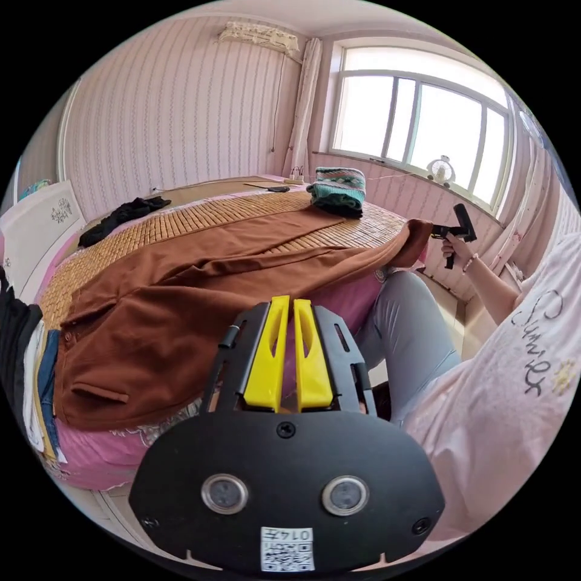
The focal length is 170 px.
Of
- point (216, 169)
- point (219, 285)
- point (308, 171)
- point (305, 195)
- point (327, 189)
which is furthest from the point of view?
point (308, 171)

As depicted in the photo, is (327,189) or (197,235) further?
(327,189)

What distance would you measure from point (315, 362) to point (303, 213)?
0.888 metres

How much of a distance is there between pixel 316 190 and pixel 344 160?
1.705 m

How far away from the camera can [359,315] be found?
0.509m

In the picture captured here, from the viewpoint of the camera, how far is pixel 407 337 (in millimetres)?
410

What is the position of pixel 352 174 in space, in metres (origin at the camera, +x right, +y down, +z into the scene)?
(0.360, -0.730, 0.830)

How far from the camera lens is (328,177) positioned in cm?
88.1

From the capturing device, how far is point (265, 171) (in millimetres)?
2231

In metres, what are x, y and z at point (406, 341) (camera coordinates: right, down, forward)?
(0.321, 0.126, 0.408)

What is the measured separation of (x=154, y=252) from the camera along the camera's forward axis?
1.496ft

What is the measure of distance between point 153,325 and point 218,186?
5.775 feet

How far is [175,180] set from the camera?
151.7 cm

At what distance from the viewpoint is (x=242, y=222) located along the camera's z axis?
690mm

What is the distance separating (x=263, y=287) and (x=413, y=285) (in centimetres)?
46.1

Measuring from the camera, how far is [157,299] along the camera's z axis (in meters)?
0.286

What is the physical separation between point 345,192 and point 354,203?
0.076 m

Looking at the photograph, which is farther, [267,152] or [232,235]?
[267,152]

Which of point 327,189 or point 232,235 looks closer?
point 232,235

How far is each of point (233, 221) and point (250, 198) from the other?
47.6 centimetres

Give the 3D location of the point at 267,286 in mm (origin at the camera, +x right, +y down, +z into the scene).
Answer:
(-53, -22, 367)

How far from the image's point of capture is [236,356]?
0.076 meters

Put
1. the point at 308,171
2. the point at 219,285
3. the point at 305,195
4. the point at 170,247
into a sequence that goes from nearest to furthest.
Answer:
the point at 219,285, the point at 170,247, the point at 305,195, the point at 308,171
